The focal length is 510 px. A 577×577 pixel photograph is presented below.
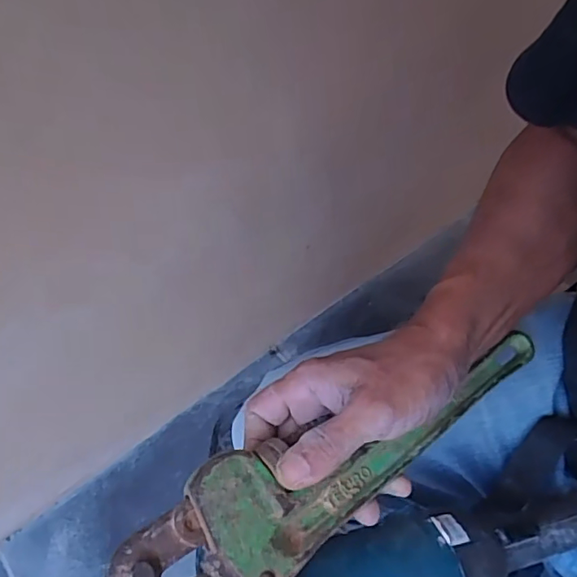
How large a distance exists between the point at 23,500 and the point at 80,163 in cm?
50.0

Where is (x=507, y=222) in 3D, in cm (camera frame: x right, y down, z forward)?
(13.7, -4.1, 34.3)

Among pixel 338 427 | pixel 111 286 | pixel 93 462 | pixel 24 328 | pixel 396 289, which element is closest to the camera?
pixel 338 427

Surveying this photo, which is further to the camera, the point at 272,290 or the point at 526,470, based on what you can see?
the point at 272,290

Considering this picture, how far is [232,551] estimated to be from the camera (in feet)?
0.81

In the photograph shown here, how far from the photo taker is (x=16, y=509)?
643 mm

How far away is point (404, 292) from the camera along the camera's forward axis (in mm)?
963

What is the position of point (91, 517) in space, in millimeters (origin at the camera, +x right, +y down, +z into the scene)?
(-282, 328, 678)

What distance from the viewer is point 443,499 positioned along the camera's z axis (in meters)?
0.42

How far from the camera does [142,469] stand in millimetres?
725

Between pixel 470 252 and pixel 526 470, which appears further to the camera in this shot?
pixel 526 470

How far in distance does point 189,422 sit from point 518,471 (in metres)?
0.50

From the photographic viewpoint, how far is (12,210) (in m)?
0.41

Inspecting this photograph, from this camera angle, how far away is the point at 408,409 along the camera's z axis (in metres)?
0.27

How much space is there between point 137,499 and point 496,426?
1.690 ft

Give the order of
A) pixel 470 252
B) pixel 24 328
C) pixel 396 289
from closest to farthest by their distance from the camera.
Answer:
pixel 470 252
pixel 24 328
pixel 396 289

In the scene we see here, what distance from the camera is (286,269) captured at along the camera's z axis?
2.480 feet

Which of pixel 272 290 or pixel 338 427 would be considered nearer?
pixel 338 427

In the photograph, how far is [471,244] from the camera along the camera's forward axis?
33.8 centimetres

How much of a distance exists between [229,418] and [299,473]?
547 mm

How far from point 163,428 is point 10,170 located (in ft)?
1.63

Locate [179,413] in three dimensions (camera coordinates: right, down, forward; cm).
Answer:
(-17.6, 20.0, 78.6)

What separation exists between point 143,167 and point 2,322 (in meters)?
0.20
